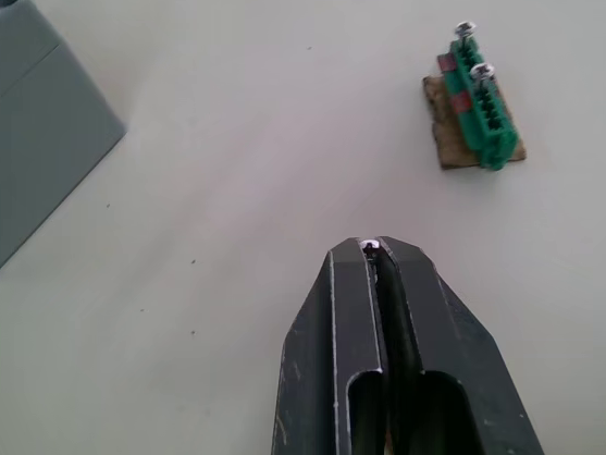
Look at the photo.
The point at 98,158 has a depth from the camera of 15.6cm.
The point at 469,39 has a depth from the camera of 13.8cm.
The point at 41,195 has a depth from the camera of 14.5cm.
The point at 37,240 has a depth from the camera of 14.3cm.
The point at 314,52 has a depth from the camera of 17.0cm.
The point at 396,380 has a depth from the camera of 6.4cm.
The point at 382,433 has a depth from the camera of 6.2cm.
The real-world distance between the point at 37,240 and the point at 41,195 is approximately 1.5cm.
